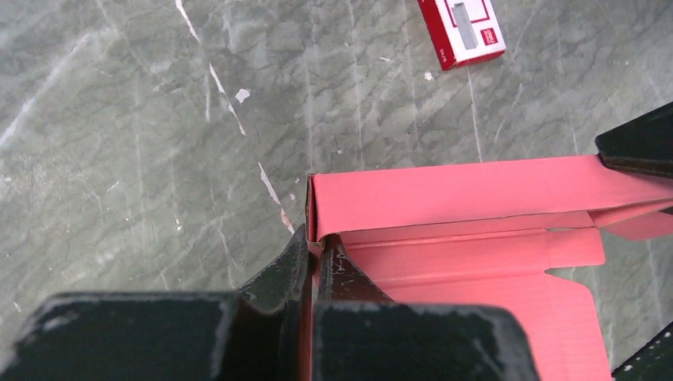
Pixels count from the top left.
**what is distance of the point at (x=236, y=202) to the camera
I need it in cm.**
Around 17.8 centimetres.

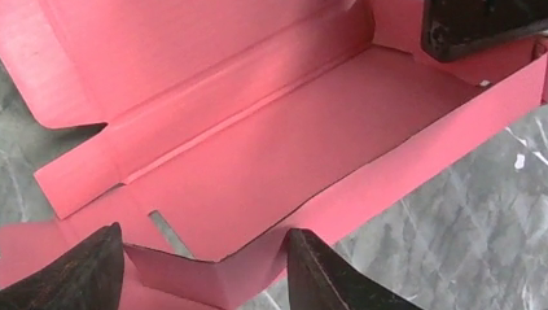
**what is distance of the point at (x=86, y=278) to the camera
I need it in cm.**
Around 10.7 centimetres.

